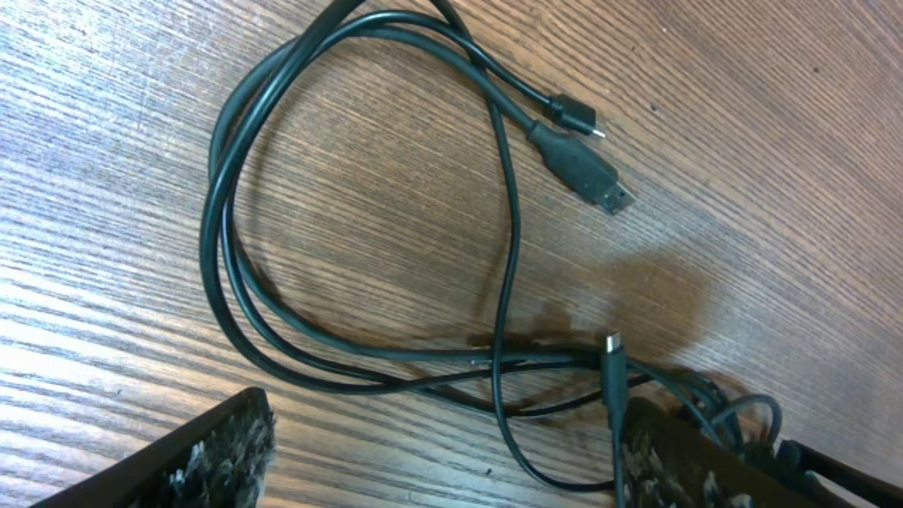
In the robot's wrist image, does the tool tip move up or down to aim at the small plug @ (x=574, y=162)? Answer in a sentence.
To aim directly at the small plug @ (x=574, y=162), the end effector must shift, in its own camera frame, up.

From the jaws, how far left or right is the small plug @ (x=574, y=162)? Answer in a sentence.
Relative to the jaws, the side-to-side position of the small plug @ (x=574, y=162) is 4.6 centimetres right.

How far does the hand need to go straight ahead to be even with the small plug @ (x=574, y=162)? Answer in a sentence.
Projected onto the approach axis, the distance from the fingertips to the small plug @ (x=574, y=162) comes to 9.6 centimetres.

